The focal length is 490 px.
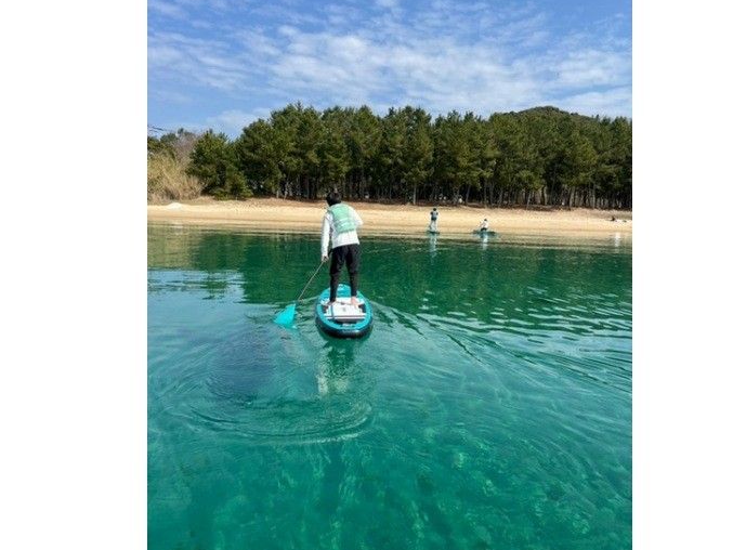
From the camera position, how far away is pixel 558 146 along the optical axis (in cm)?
6751

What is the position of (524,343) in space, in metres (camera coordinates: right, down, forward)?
(2.96, 1.29, 9.11)

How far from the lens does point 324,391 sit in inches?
261

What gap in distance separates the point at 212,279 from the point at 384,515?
12.4 meters

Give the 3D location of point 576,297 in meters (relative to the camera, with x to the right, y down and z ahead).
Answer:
(6.24, 0.66, 14.38)

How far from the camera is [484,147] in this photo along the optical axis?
2479 inches

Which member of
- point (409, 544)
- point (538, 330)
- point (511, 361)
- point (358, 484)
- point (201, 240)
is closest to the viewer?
point (409, 544)

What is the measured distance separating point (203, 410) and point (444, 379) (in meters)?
3.35

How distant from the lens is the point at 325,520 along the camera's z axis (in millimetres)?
4118

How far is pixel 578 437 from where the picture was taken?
5.54m

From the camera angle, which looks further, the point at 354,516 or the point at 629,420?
the point at 629,420

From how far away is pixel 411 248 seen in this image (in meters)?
26.8

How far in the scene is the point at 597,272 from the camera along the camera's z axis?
65.9 ft

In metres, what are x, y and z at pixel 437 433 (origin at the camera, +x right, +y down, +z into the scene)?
(0.82, 1.81, 5.58)

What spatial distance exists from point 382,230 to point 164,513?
36.5 metres

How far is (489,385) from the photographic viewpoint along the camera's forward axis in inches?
276

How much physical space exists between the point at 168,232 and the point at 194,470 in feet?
104

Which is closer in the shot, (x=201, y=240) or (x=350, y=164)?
(x=201, y=240)

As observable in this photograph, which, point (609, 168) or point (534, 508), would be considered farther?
point (609, 168)

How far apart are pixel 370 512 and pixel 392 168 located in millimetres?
62743

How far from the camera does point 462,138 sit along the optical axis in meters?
62.2

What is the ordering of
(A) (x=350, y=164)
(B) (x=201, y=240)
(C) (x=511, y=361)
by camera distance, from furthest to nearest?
(A) (x=350, y=164)
(B) (x=201, y=240)
(C) (x=511, y=361)

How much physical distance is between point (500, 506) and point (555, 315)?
8152 mm
